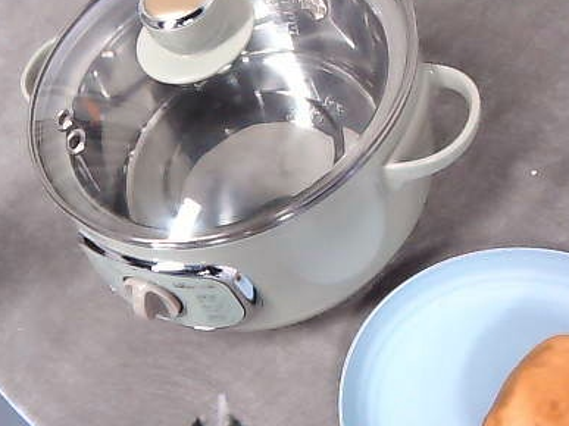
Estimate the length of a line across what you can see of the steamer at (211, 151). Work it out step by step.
Actual span: about 23.5 cm
Opposite edges: (81, 243), (414, 11)
Span in the image = sqrt((414 - 81)^2 + (243 - 11)^2) = 406 px
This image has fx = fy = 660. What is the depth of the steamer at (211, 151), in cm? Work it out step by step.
Distance from the camera = focal length * actual span / span in the image = 660 * 23.5 / 406 = 38.2 cm
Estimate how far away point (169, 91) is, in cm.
48.6
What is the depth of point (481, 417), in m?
0.395
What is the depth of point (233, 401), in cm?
45.3
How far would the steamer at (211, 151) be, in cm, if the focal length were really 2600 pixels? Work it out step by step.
Distance from the camera = focal length * actual span / span in the image = 2600 * 23.5 / 406 = 150.5 cm
